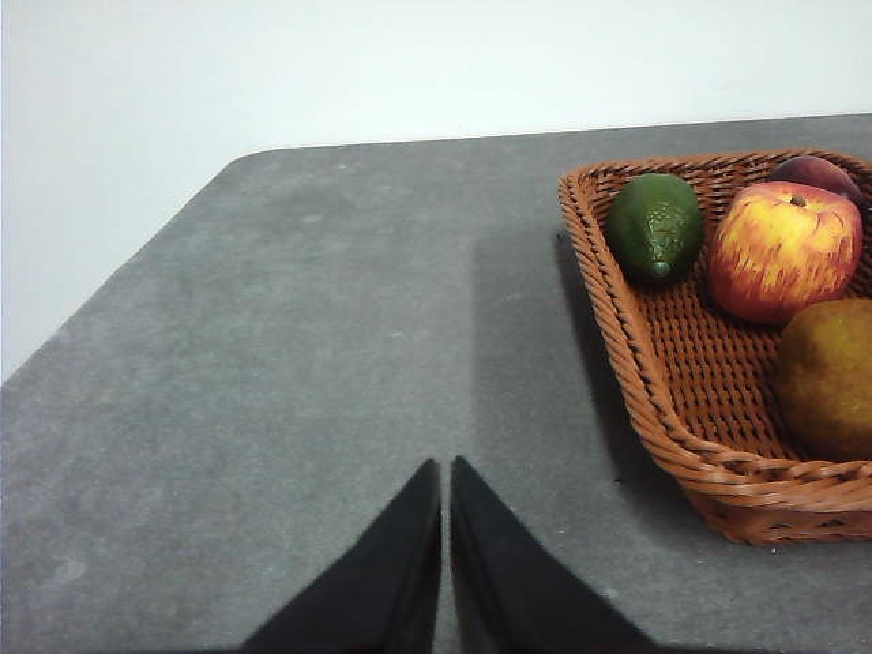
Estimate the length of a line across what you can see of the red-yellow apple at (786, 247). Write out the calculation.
Actual size ~ 7.4 cm
Opposite edges: (767, 323), (802, 185)
Size in the image = sqrt((802 - 767)**2 + (323 - 185)**2) = 142 px
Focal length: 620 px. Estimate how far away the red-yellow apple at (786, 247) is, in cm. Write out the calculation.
Depth = focal length * actual size / size in the image = 620 * 7.4 / 142 = 32.3 cm
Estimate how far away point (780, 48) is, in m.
0.65
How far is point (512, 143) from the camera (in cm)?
68.3
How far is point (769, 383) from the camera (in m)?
0.30
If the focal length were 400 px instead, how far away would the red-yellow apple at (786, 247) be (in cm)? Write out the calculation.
Depth = focal length * actual size / size in the image = 400 * 7.4 / 142 = 20.8 cm
